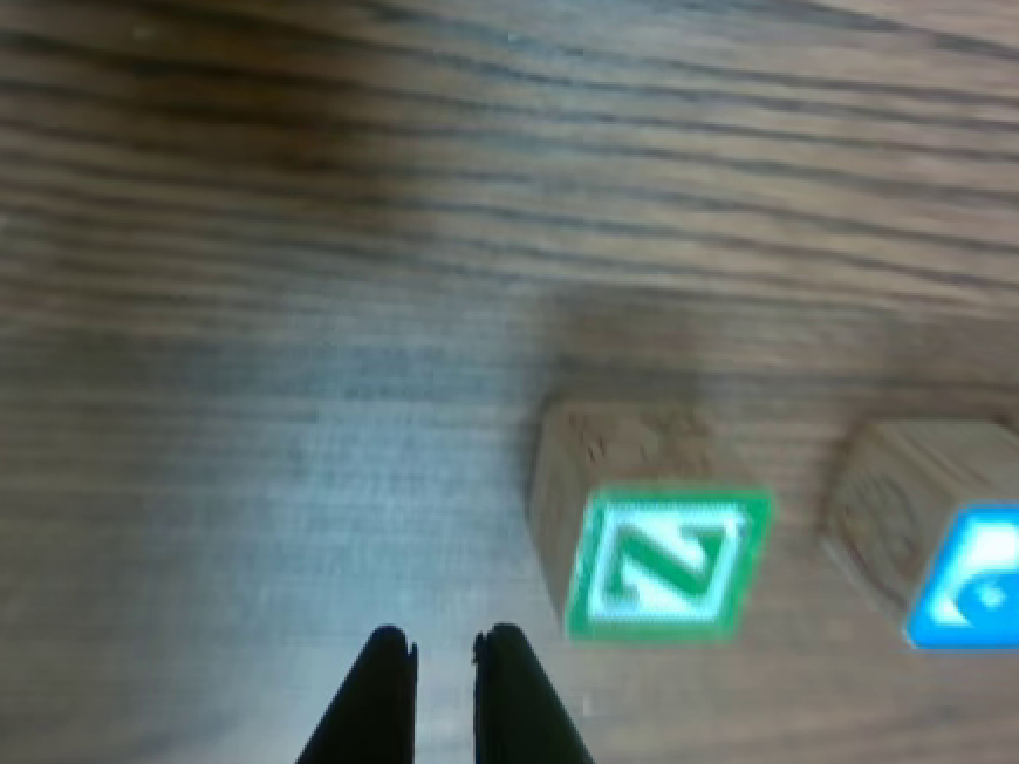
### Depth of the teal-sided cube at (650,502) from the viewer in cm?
11.7 centimeters

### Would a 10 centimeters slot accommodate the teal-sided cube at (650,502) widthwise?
yes

